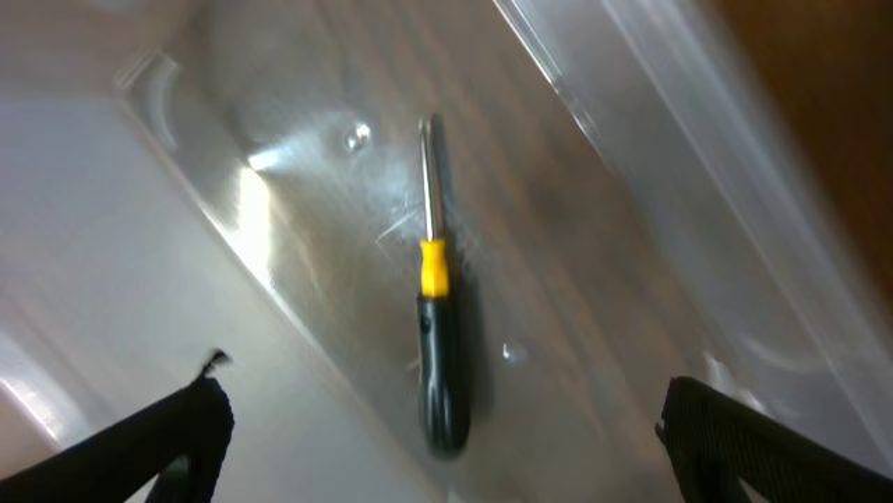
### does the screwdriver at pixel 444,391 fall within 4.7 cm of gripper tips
No.

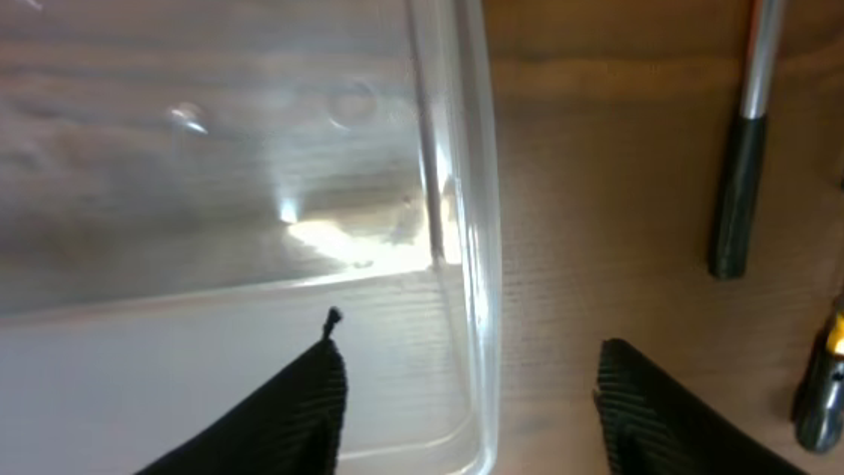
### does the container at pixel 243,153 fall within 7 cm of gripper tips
No.

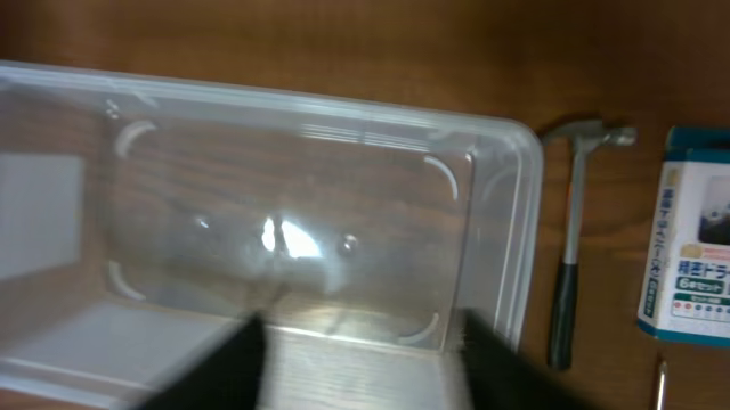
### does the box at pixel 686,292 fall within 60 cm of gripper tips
Yes.

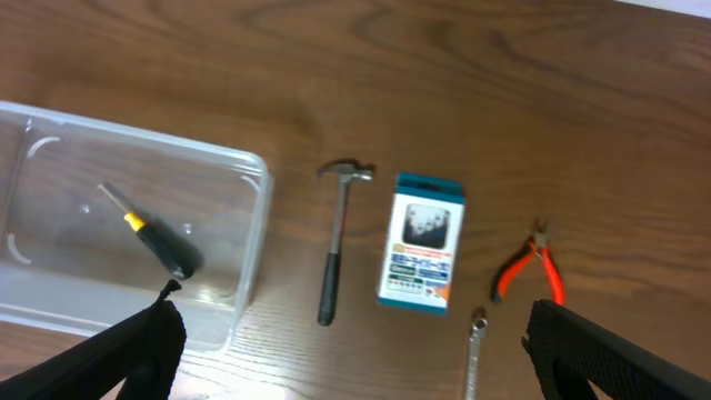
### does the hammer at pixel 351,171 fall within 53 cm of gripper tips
Yes.

